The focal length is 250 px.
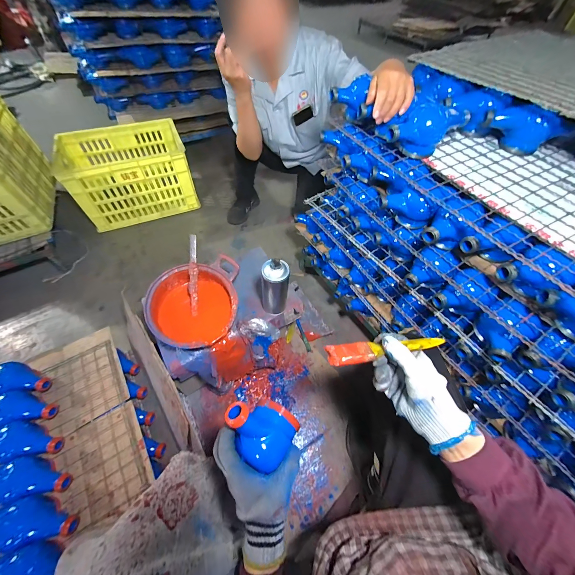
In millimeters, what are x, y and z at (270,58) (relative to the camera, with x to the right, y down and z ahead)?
(-55, -720, 787)

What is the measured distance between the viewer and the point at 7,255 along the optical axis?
38.87 inches

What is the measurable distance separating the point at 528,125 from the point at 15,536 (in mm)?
1370

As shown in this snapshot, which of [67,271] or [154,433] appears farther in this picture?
[67,271]

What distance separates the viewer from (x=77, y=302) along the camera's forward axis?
1000mm

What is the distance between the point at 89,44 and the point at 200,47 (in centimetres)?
49.8

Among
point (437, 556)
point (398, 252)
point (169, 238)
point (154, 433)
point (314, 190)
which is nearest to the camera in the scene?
point (437, 556)

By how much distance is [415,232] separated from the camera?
1.932 feet

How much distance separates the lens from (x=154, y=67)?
1.27m

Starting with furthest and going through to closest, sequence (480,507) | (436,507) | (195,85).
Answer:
(195,85) → (436,507) → (480,507)

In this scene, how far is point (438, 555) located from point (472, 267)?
483 millimetres

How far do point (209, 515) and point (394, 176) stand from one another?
2.536ft

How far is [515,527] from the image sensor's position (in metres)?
0.28

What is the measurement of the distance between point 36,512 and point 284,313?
27.53 inches

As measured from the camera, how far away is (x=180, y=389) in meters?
0.79

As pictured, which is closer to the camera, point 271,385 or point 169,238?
point 271,385

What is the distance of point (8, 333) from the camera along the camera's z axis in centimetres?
92.2

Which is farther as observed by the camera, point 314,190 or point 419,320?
point 314,190

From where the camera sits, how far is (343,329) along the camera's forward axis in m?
0.97

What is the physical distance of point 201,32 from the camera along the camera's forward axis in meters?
1.22

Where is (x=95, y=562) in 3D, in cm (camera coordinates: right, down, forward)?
(-23.2, 33.4, 30.4)

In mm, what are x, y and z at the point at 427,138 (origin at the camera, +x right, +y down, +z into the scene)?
(297, -316, 531)

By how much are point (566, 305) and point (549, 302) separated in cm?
3.7
